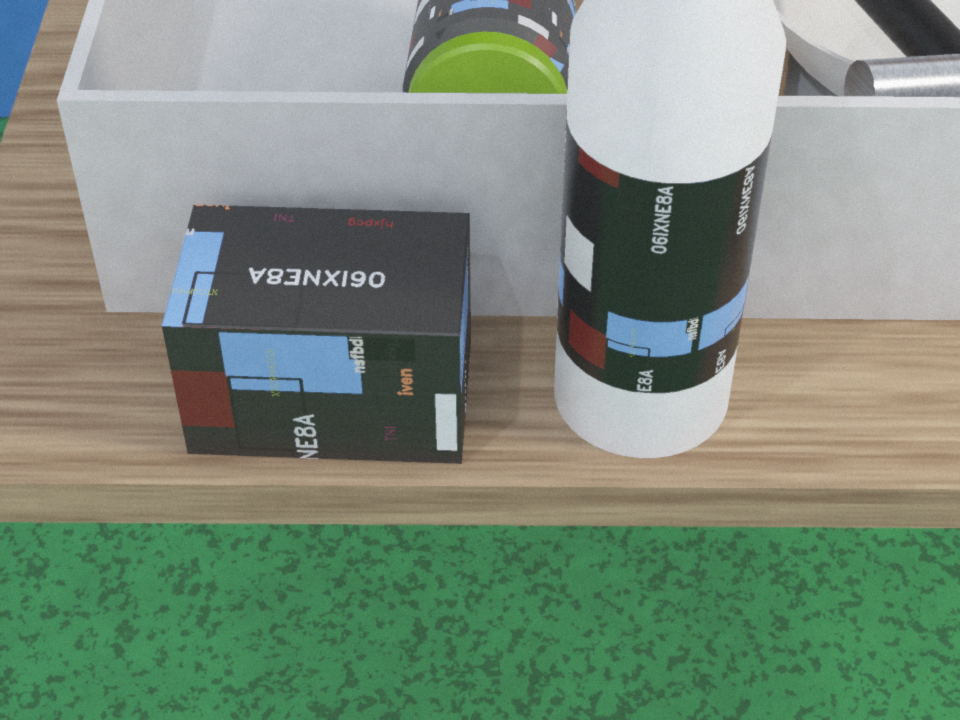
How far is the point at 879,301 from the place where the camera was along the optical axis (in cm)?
73.0

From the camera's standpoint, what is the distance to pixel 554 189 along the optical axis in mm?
686

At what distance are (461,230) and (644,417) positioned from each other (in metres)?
0.107

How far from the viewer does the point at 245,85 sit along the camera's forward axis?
0.856 metres

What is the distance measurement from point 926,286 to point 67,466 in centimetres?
38.2

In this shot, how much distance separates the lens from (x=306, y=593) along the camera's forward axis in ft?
5.546

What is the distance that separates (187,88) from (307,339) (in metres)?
0.277

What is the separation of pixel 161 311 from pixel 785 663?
1049mm

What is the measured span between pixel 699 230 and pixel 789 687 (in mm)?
1109

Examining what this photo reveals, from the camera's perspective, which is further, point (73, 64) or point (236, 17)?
point (236, 17)

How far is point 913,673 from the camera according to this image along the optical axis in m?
1.622

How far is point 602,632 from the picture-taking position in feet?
5.434

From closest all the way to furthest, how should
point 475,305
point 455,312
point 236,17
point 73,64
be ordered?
point 455,312, point 73,64, point 475,305, point 236,17

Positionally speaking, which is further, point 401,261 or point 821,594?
point 821,594

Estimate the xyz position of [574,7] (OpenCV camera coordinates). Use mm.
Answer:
(45, -168, 775)

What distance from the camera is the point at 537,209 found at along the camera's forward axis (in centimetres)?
69.4

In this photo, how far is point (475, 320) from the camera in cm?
73.8

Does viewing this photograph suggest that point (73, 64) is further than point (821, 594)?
No

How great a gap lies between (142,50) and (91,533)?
1054 millimetres

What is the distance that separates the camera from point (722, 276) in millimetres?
615

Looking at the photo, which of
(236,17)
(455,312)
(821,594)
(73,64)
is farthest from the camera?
(821,594)

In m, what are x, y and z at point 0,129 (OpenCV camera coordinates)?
(-0.659, -0.317, 2.228)

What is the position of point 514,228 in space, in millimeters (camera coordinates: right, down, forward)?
(15, -57, 702)
